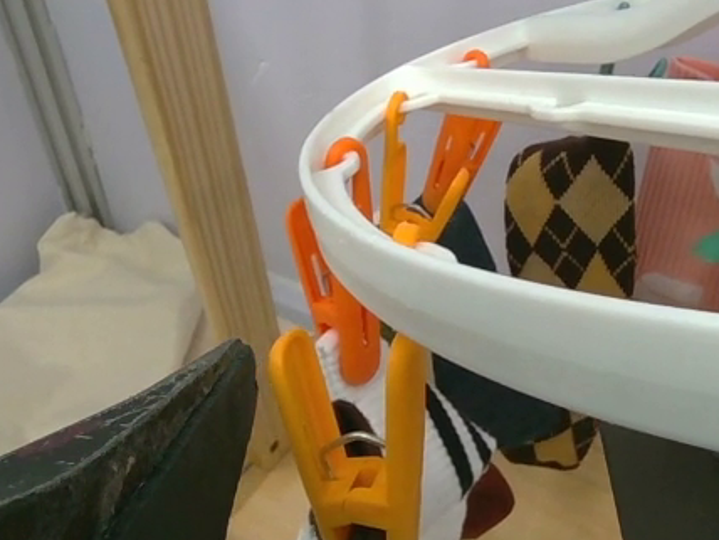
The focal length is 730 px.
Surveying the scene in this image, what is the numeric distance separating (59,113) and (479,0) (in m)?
0.489

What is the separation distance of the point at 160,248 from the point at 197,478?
71.7 cm

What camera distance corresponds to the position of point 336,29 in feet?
1.829

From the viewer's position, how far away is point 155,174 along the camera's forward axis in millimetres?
778

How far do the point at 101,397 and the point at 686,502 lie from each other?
0.623 m

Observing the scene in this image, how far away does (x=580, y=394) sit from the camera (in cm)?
10.0

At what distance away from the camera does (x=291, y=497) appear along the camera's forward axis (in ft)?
1.943

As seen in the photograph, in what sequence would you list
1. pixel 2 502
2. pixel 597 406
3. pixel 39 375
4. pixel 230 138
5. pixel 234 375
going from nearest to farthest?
pixel 2 502, pixel 597 406, pixel 234 375, pixel 230 138, pixel 39 375

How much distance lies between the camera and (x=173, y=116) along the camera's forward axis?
0.380 metres

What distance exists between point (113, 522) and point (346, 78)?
0.524 metres

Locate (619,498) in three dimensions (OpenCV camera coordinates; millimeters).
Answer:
(47, 41, 127)

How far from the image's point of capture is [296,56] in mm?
595

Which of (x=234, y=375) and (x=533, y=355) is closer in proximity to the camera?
(x=533, y=355)

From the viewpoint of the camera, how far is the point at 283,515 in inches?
22.87

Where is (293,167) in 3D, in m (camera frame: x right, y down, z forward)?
(-0.058, -0.093, 0.672)

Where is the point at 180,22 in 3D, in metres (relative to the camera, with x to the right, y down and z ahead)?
(-0.085, -0.119, 0.359)

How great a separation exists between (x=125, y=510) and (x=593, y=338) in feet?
0.206

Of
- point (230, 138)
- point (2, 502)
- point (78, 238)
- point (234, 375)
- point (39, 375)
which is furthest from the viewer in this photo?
point (78, 238)

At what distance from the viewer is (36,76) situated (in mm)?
749

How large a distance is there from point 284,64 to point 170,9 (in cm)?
26.1

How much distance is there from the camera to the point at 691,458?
0.299ft

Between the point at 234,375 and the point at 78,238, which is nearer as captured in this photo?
the point at 234,375

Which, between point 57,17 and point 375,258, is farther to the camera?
point 57,17
